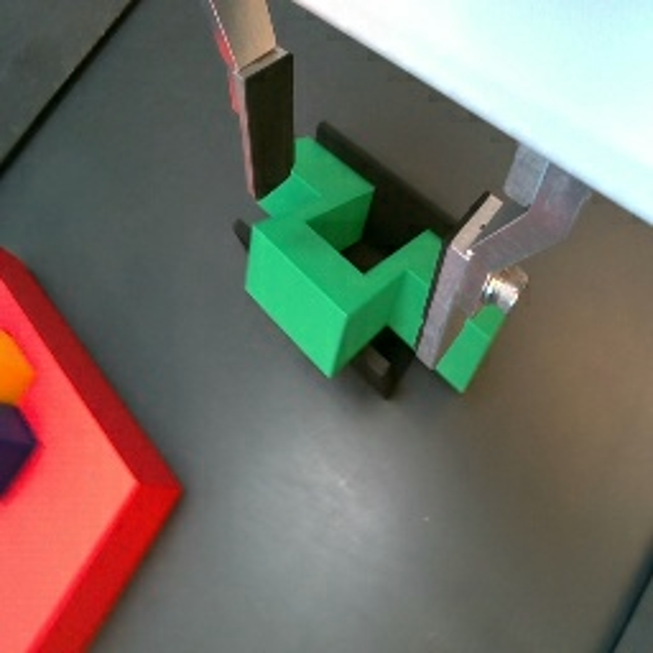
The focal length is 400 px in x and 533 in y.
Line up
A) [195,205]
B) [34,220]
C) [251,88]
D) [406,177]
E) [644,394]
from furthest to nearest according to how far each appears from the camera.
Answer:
[34,220], [195,205], [406,177], [644,394], [251,88]

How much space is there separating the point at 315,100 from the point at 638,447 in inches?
11.28

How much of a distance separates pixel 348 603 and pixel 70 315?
0.274 meters

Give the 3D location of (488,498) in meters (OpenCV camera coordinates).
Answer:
(0.098, 0.074, 0.230)

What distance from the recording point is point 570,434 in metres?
0.230

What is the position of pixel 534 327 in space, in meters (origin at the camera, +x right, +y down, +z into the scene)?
(0.135, -0.001, 0.249)

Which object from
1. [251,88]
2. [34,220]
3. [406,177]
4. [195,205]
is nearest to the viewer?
[251,88]

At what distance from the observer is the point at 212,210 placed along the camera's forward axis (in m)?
0.324

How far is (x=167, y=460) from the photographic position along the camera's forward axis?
0.277 metres

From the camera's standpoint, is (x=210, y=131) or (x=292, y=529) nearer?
(x=292, y=529)

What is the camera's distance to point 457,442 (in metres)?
0.242

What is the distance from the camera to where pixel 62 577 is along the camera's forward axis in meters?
0.215

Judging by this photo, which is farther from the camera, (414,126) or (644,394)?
(414,126)

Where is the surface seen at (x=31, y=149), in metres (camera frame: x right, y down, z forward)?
(-0.282, -0.133, 0.389)

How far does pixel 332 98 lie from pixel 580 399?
0.244m

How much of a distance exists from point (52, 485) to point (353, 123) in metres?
0.278

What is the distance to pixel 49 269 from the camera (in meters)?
0.345

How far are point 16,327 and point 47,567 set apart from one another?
0.122 metres

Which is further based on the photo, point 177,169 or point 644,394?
point 177,169

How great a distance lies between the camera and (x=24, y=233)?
0.362 metres

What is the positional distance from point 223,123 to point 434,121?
0.581ft

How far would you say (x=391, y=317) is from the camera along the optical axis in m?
0.228

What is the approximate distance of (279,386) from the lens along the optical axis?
27.4 cm
